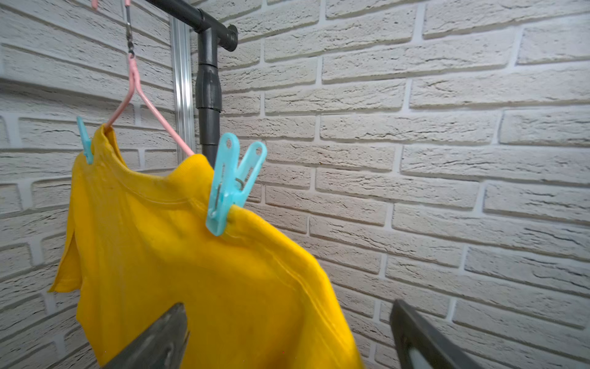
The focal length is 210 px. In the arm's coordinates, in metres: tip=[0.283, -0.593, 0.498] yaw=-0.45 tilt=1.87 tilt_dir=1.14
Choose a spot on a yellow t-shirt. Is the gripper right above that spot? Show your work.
Yellow t-shirt: pixel (255, 267)
Where the gripper would land: (289, 350)
Gap right in the image ≈ -0.020 m
Gap up in the image ≈ 0.020 m
Image right, in the arm's axes = (cos(yaw), sin(yaw)) = (cos(-0.45), sin(-0.45)) = (0.900, -0.435)
Image up, in the arm's axes = (-sin(yaw), cos(yaw)) = (0.435, 0.900)
Move = gap right × image right + gap up × image up = -0.020 × (0.900, -0.435) + 0.020 × (0.435, 0.900) = (-0.009, 0.027) m
New position = tip + move = (0.283, -0.593) + (-0.009, 0.027) = (0.274, -0.566) m
Length of the move = √((-0.009)² + 0.027²) = 0.028 m
Lined up (within 0.02 m)? 0.028 ≥ 0.02, so no
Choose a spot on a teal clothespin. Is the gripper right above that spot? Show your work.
Teal clothespin: pixel (234, 178)
Where the gripper would land: (289, 350)
Gap right in the image ≈ -0.033 m
Gap up in the image ≈ 0.030 m
Image right, in the arm's axes = (cos(yaw), sin(yaw)) = (cos(-0.45), sin(-0.45)) = (0.900, -0.435)
Image up, in the arm's axes = (-sin(yaw), cos(yaw)) = (0.435, 0.900)
Move = gap right × image right + gap up × image up = -0.033 × (0.900, -0.435) + 0.030 × (0.435, 0.900) = (-0.017, 0.041) m
New position = tip + move = (0.283, -0.593) + (-0.017, 0.041) = (0.266, -0.552) m
Length of the move = √((-0.017)² + 0.041²) = 0.044 m
Lined up (within 0.02 m)? 0.044 ≥ 0.02, so no
